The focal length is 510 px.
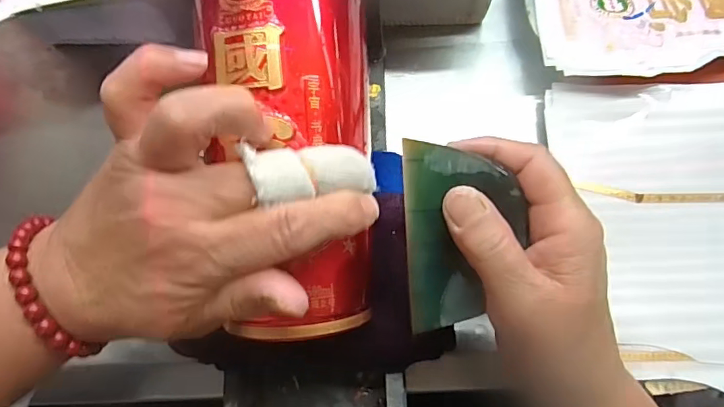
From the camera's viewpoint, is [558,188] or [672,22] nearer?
[558,188]

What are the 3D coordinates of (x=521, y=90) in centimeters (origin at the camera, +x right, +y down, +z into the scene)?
(12.0, -8.5, 38.3)

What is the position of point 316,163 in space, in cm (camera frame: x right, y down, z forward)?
(-1.8, -1.6, 20.4)

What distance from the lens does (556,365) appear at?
22.1cm

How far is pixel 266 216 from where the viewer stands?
0.188 meters

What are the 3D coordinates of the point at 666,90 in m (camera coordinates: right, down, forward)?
(0.199, -0.074, 0.332)

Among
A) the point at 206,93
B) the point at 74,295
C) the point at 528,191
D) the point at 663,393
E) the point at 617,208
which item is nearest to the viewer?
the point at 206,93

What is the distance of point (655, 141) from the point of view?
1.090 feet

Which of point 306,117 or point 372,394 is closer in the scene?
point 306,117

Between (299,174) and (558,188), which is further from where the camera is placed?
(558,188)

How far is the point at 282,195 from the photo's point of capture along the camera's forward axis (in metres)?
0.191

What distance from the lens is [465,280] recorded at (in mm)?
237

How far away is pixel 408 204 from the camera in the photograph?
0.235 metres

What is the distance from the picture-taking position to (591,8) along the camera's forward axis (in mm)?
349

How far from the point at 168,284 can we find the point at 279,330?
6.6 cm

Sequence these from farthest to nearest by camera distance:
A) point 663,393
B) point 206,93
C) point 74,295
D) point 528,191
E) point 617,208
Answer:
point 617,208
point 663,393
point 528,191
point 74,295
point 206,93

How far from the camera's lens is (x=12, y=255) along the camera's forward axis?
207 mm

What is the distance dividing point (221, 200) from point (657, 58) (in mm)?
289

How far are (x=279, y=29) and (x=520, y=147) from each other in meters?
0.118

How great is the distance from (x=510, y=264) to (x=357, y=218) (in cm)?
6.7

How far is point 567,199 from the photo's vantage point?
224mm

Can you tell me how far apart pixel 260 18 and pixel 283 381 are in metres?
0.207

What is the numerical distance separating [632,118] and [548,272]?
0.567ft
